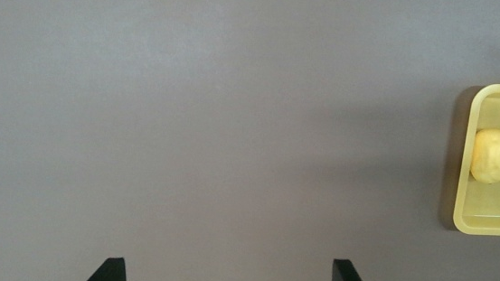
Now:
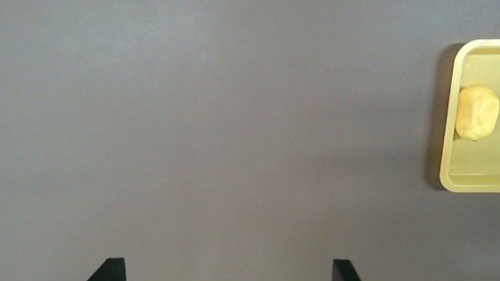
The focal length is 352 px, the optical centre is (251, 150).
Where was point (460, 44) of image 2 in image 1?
[477, 87]
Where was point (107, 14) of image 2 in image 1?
[124, 43]
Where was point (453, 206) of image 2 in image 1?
[465, 247]
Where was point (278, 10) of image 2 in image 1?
[296, 46]
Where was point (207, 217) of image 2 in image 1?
[215, 248]
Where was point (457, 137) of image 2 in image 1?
[471, 179]
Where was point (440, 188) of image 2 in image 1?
[453, 228]
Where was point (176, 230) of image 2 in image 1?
[183, 261]
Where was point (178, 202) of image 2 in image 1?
[186, 233]
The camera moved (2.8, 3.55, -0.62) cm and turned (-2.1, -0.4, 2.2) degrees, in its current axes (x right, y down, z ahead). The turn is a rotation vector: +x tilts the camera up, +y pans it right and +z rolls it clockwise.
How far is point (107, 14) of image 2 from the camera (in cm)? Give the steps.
Same point in image 1: (124, 43)
Lens distortion: small
Without the rotation = (124, 43) rotated by (2.1, 0.4, -2.2) degrees = (121, 34)
Parallax in y = 34 - 14 = 20 px
Pixels from centre = 34 - 150 = -116 px
Depth = (focal length · move down - pixels from centre · move ahead) / parallax = (352 · 3.55 - (-116) · (-0.62)) / 20 = (1249.6 - 71.92) / 20 = 1177.68 / 20 = 58.9 cm
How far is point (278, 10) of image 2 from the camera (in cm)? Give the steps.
Same point in image 1: (296, 46)
Lens distortion: small
Without the rotation = (296, 46) rotated by (2.1, 0.4, -2.2) degrees = (295, 30)
Parallax in y = 30 - 10 = 20 px
Pixels from centre = 30 - 150 = -120 px
Depth = (focal length · move down - pixels from centre · move ahead) / parallax = (352 · 3.55 - (-120) · (-0.62)) / 20 = (1249.6 - 74.4) / 20 = 1175.2 / 20 = 58.8 cm
